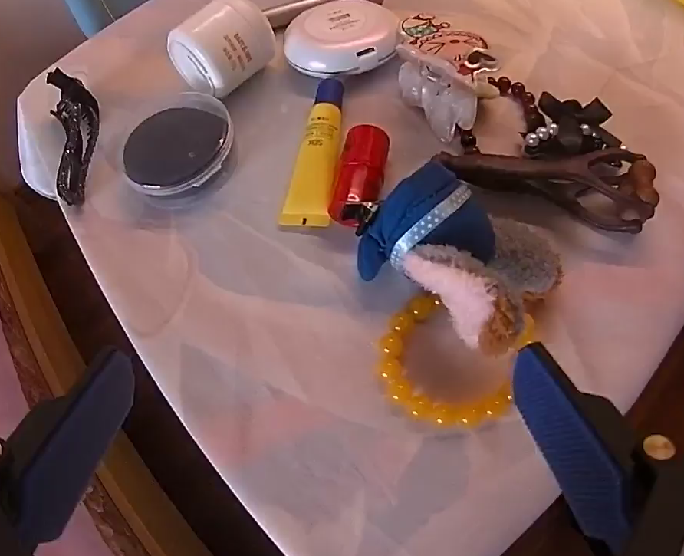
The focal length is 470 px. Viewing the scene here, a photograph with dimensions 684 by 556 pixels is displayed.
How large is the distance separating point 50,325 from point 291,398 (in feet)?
2.685

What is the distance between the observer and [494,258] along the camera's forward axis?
21.8cm

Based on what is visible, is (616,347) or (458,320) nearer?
(458,320)

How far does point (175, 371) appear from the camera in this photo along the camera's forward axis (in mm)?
227

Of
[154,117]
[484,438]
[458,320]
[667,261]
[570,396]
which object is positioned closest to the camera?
[570,396]

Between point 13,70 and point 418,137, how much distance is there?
1.126m

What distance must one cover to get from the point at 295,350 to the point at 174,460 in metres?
0.810

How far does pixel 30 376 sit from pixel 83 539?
31.2 cm

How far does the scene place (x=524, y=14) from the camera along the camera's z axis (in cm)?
31.5

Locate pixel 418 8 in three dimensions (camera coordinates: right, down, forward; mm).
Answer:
(63, -210, 323)

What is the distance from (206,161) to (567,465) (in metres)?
0.228

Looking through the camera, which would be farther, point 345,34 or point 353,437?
point 345,34

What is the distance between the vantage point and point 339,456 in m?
0.206

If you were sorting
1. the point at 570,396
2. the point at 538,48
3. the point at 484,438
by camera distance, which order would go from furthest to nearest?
the point at 538,48 > the point at 484,438 > the point at 570,396

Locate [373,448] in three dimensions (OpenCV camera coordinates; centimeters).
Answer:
(1.5, 7.9, 20.7)

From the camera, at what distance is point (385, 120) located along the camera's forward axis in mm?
279

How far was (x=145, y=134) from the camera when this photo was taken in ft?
0.861

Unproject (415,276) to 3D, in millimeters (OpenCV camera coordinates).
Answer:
(30, 0, 189)

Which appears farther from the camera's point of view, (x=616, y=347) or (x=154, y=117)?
(x=154, y=117)

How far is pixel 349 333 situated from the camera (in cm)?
23.0

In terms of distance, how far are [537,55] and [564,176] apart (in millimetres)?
135

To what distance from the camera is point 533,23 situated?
31.0 centimetres

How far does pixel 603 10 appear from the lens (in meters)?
0.315
